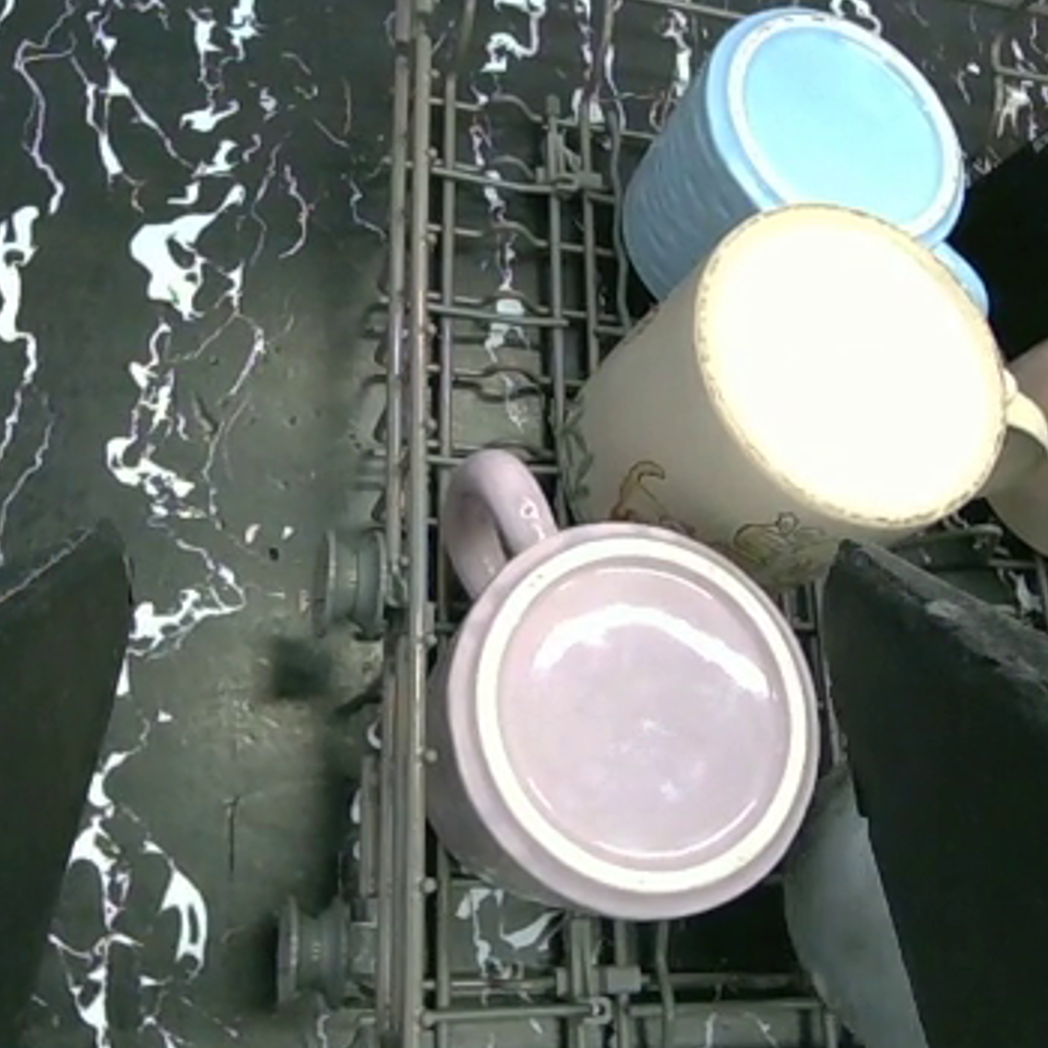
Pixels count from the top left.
### Would the light blue mug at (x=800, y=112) be on the right or left hand side of a person facing the camera head-on?
left

### Suppose someone at the camera is told the cup is leftward of the light blue mug. Were they told the truth?
yes

### Rotate this image 180 degrees: would the cup then appear lower than the light blue mug?
no

